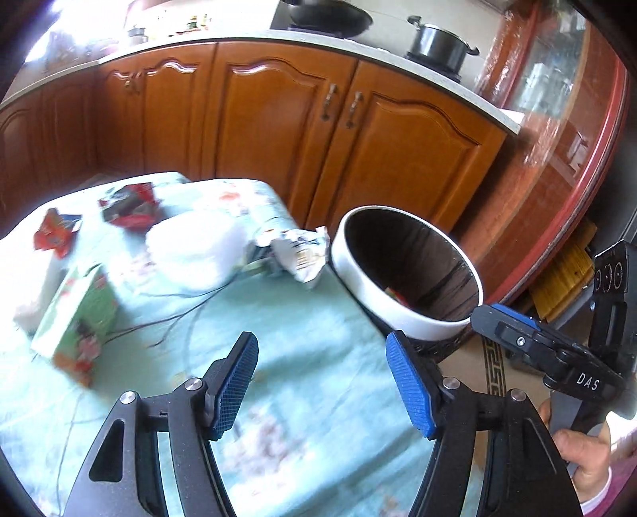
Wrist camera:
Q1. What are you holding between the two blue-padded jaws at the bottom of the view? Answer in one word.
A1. Nothing

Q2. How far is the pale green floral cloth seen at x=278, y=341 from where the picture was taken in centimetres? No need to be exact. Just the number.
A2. 19

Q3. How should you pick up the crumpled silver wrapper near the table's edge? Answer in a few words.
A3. Pinch it gently from above

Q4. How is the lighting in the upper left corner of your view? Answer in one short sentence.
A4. It is very bright and washed out there.

